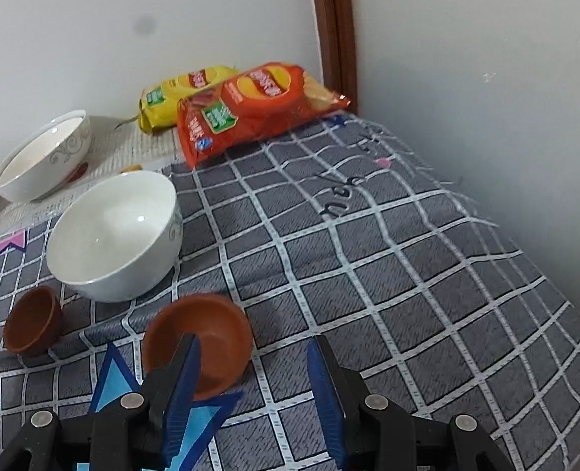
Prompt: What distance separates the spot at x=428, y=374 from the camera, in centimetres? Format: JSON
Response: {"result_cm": 16.7}

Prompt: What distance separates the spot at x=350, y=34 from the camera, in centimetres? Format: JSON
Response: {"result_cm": 47.4}

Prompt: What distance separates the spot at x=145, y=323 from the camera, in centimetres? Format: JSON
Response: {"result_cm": 19.9}

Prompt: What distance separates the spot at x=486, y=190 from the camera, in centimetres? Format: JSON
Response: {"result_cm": 34.9}

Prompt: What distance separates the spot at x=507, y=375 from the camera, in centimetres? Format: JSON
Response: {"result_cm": 15.3}

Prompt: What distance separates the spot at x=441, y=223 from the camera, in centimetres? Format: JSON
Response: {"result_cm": 24.7}

